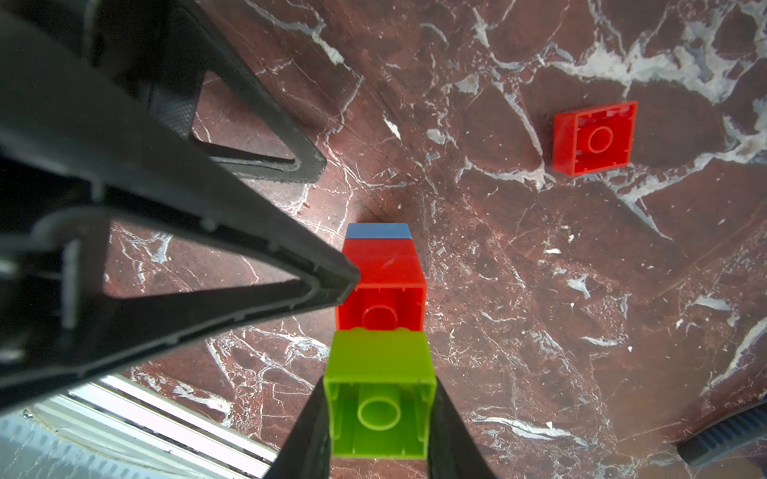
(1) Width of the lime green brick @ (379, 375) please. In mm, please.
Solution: 33 mm.
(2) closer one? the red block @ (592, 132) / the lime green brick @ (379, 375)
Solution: The lime green brick.
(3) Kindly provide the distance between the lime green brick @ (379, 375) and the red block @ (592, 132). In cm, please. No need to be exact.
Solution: 16 cm.
